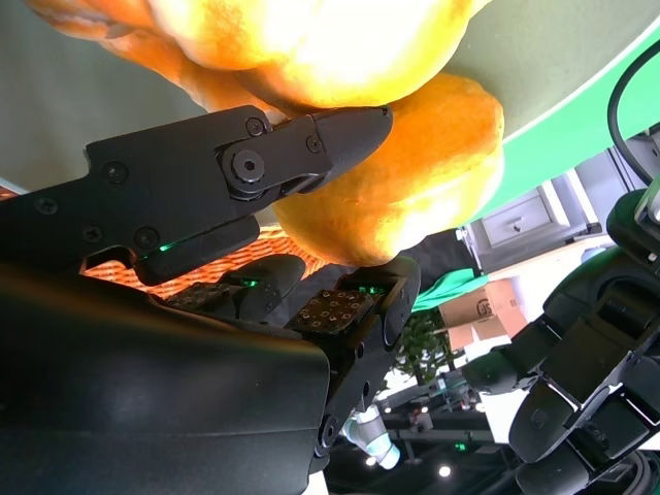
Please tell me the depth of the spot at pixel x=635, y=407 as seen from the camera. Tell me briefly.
Around 215 millimetres.

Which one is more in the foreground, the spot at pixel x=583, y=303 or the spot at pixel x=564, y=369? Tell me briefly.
It's the spot at pixel x=564, y=369.

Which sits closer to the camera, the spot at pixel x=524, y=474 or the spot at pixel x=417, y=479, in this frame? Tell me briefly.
It looks like the spot at pixel x=524, y=474 is nearer.

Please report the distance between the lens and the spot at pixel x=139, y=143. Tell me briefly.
It's roughly 68 millimetres from the lens.

